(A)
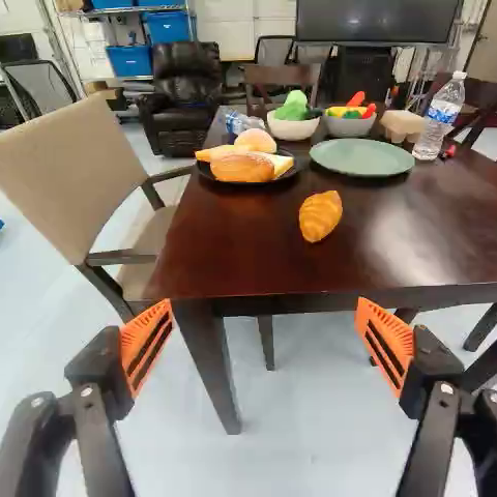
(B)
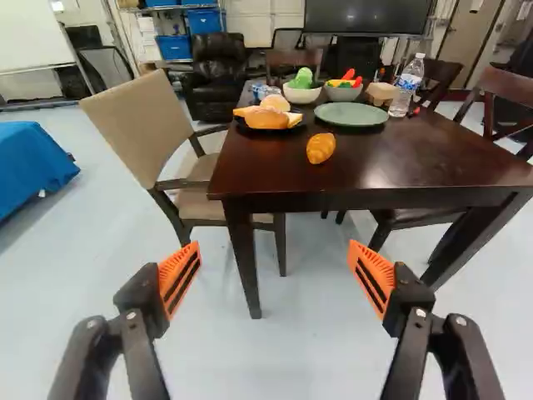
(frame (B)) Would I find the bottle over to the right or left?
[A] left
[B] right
B

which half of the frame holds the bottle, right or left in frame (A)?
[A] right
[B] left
A

